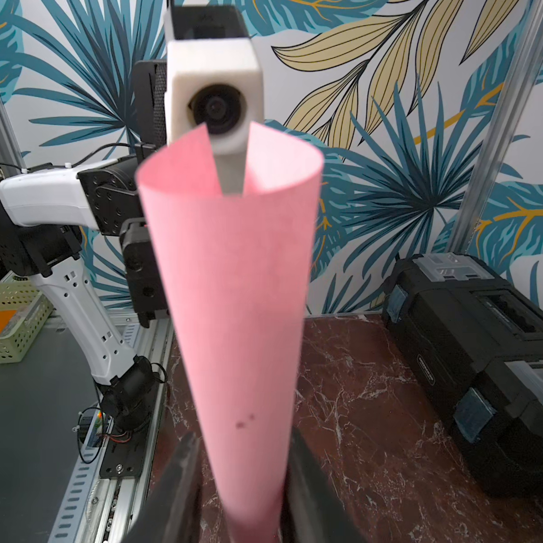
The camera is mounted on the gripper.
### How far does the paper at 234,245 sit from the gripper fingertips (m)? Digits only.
0.077

